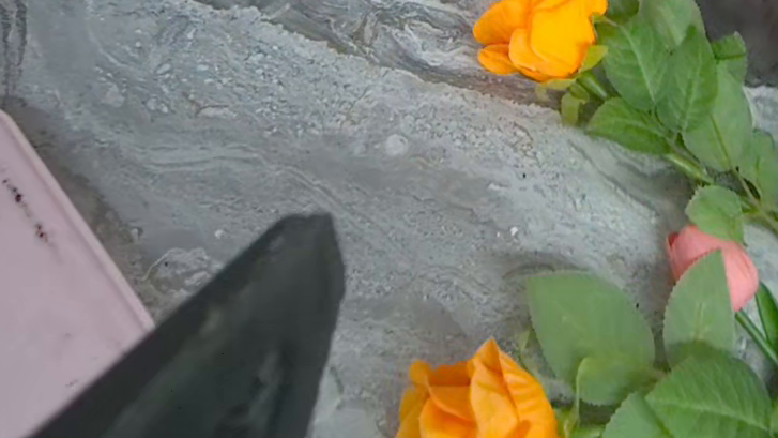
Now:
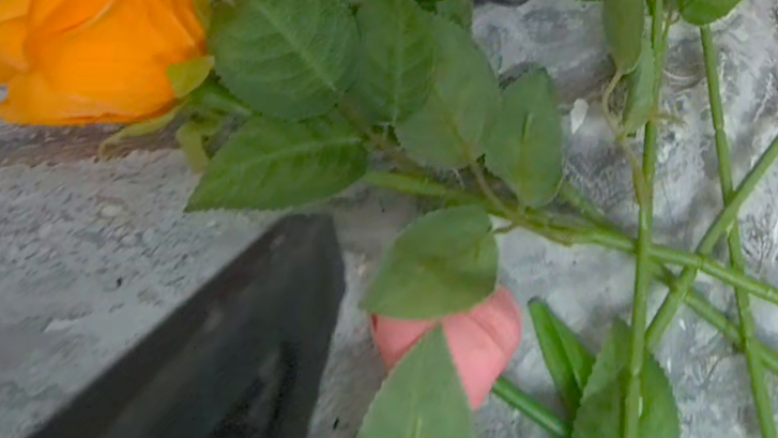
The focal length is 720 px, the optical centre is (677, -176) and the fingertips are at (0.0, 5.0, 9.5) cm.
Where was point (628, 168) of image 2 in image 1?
out of view
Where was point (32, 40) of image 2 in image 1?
[528, 10]
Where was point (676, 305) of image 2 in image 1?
out of view
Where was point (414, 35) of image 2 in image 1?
[706, 77]
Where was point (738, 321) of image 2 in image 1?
out of view
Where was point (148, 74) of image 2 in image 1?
[572, 51]
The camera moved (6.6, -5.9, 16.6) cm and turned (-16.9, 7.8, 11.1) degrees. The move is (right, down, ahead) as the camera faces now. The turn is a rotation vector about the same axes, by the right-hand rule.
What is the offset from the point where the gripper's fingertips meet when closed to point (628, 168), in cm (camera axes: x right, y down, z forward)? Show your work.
In image 1: out of view, so can't triangulate
Depth by eye ~ 28.3 cm
Right of the camera ~ -1.9 cm
Down from the camera ~ 12.6 cm
From the fingertips = (right, down, depth) - fingertips = (-1.9, 12.6, 28.3) - (0.0, 5.0, 9.5) = (-1.9, 7.6, 18.8) cm
Between the fingers? no
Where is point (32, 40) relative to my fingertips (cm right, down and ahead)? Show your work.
In image 1: (528, 10)
Lens distortion: small
With the camera's turn undone = (528, 10) rotated by (16.9, -7.8, -11.1) degrees = (448, -168)
Disparity in x = 448 - 32 = 416 px
Pixels from centre = 448 - 677 = -229 px
Depth = (focal length * move right - pixels from centre * move ahead) / disparity = (720 * 6.6 - (-229) * 16.6) / 416 = (4752 - (-3801.4)) / 416 = 8553.4 / 416 = 20.6 cm
Right of the camera ~ -18.5 cm
Down from the camera ~ 5.8 cm
From the fingertips = (right, down, depth) - fingertips = (-18.5, 5.8, 20.6) - (0.0, 5.0, 9.5) = (-18.5, 0.8, 11.1) cm
Between the fingers? no
